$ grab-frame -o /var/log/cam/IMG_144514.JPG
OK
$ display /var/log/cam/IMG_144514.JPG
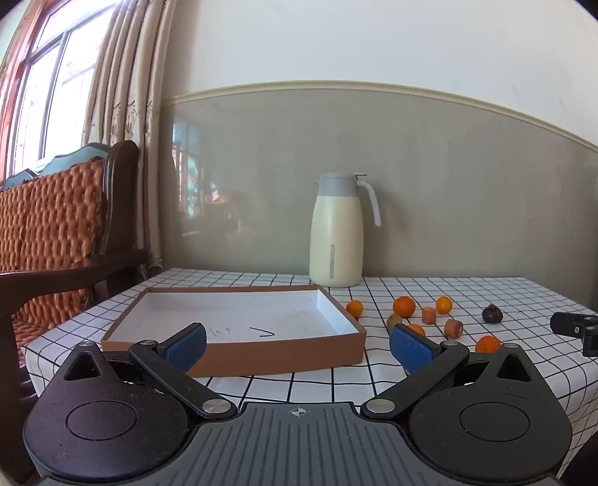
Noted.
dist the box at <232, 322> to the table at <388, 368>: 26.6 cm
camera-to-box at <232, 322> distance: 45.9 cm
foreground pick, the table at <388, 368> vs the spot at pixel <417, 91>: The table at <388, 368>
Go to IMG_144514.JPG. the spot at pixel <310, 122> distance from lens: 74.1 cm
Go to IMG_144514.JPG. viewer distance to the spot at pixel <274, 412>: 5.9 cm
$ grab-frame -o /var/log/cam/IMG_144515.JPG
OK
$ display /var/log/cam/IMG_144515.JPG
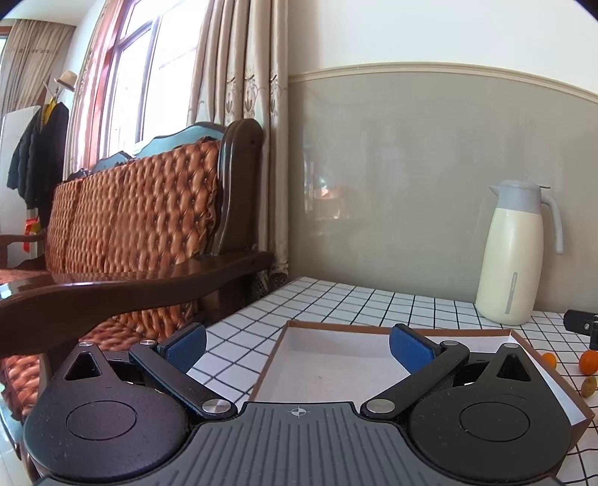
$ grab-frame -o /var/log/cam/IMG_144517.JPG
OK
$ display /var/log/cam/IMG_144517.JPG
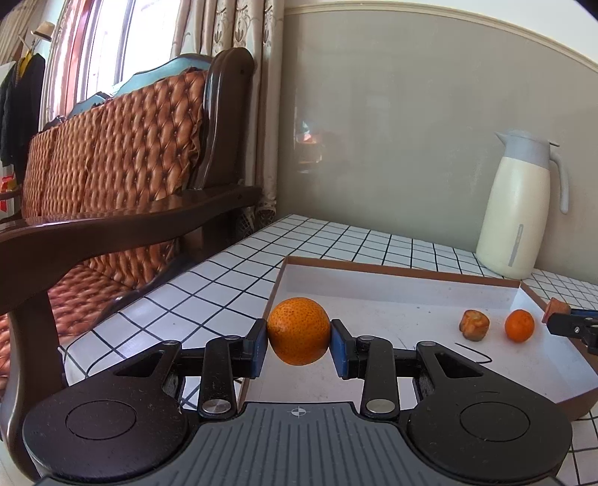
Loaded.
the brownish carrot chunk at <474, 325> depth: 25.3 cm
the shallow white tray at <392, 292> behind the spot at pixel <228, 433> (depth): 26.8 cm
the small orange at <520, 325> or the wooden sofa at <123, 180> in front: The small orange
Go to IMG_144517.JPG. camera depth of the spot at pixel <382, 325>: 28.2 cm
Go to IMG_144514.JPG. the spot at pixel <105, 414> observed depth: 4.8 cm
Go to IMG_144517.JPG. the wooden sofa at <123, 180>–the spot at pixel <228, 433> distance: 72.7 cm
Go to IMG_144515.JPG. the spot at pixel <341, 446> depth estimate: 4.8 cm
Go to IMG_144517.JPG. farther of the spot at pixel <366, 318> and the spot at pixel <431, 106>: The spot at pixel <431, 106>
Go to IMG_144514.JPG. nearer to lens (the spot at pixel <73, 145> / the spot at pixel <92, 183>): The spot at pixel <92, 183>
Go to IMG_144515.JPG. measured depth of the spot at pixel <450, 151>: 54.3 cm
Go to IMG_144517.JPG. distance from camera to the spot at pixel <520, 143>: 34.9 cm
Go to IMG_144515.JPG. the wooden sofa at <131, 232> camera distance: 74.1 cm
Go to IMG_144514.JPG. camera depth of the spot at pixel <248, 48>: 72.2 cm
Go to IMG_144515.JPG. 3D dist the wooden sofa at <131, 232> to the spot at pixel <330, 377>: 73.0 cm
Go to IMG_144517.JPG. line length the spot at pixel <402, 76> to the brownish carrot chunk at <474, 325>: 53.9 cm
